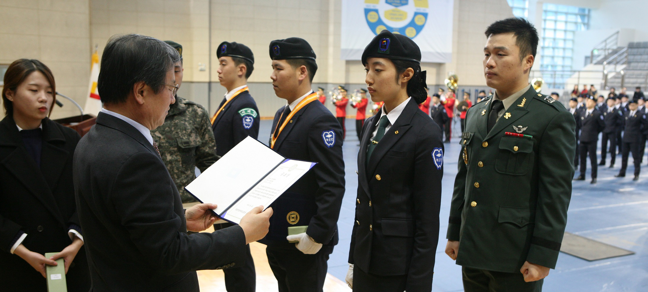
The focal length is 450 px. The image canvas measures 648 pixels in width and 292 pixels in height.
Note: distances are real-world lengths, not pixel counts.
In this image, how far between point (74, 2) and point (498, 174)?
10.5 m

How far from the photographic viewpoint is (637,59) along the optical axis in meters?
24.1

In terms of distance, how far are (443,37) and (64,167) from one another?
19876 millimetres

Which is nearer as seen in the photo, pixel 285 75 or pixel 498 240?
pixel 498 240

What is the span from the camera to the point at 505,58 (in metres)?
1.91

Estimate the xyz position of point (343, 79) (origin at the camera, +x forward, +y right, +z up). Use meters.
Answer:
(18.94, 0.80, 2.80)

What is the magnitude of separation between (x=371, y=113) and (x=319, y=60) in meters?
3.68

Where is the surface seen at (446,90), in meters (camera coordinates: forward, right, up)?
(20.75, 5.63, 2.56)

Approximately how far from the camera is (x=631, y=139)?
9031 mm

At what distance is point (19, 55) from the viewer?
9180 millimetres

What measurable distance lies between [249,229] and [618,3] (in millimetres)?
33261

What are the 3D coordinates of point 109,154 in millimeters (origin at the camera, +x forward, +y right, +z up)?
(1126, -536, -22)

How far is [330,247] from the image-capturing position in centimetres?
235

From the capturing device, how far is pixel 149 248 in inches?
43.7

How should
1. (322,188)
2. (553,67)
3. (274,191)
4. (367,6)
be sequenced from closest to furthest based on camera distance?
(274,191), (322,188), (367,6), (553,67)

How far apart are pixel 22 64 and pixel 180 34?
15.3 m

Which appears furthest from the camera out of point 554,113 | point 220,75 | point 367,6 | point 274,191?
point 367,6

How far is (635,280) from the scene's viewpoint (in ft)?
11.8

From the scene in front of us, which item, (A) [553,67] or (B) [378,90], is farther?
(A) [553,67]

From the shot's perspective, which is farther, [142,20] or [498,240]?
[142,20]

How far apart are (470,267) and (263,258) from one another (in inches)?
85.5

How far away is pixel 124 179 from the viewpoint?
1095 mm

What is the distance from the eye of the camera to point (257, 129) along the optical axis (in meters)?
3.08
